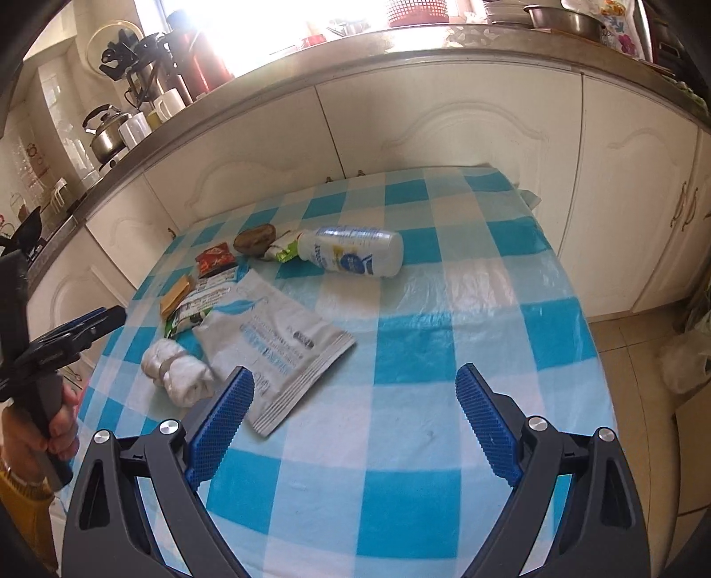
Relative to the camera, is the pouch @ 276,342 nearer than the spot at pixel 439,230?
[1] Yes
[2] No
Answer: [1] Yes
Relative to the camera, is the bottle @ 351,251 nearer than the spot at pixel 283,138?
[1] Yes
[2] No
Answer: [1] Yes
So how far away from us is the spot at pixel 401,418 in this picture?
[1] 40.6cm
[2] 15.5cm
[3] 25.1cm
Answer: [2] 15.5cm
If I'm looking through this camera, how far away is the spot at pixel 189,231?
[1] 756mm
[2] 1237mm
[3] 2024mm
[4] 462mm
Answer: [4] 462mm
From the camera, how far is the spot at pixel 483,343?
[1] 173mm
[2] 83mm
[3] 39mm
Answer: [1] 173mm
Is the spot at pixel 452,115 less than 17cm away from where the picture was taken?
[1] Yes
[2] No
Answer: [2] No
